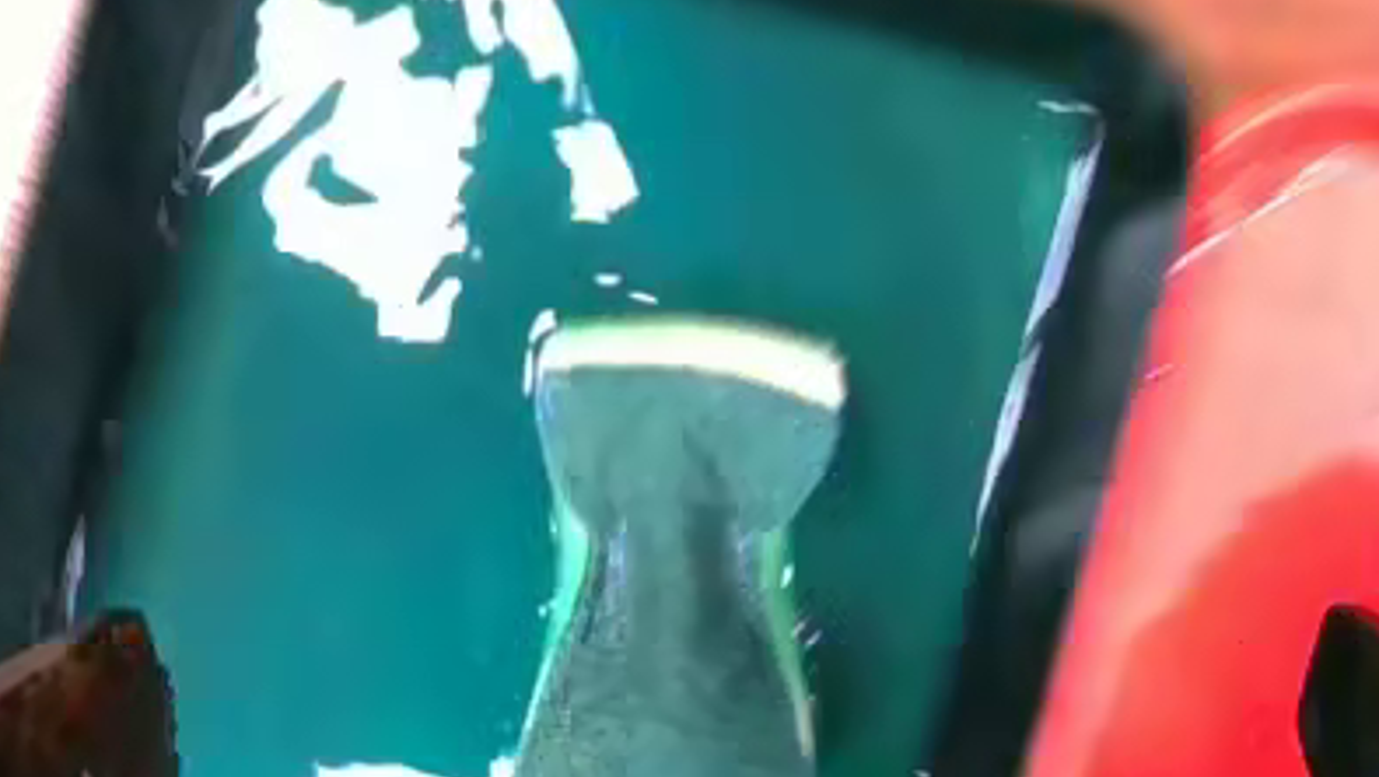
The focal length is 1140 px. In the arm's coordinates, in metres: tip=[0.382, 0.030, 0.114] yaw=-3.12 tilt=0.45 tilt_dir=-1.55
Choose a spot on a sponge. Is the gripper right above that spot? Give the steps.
Sponge: pixel (687, 404)
Spot straight below the gripper: (735, 458)
Error right in the image: about -0.008 m
Error up in the image: about 0.010 m
Image right, in the arm's axes = (cos(yaw), sin(yaw)) = (cos(-3.12), sin(-3.12)) = (-1.000, -0.022)
Image up, in the arm's axes = (-sin(yaw), cos(yaw)) = (0.022, -1.000)
Move = error right * image right + error up * image up = -0.008 * (-1.000, -0.022) + 0.010 * (0.022, -1.000) = (0.008, -0.010) m
New position = tip + move = (0.382, 0.030) + (0.008, -0.010) = (0.390, 0.020) m
Length of the move = sqrt(0.008^2 + (-0.010)^2) = 0.013 m
Lined up (within 0.02 m)? 0.013 < 0.02, so yes
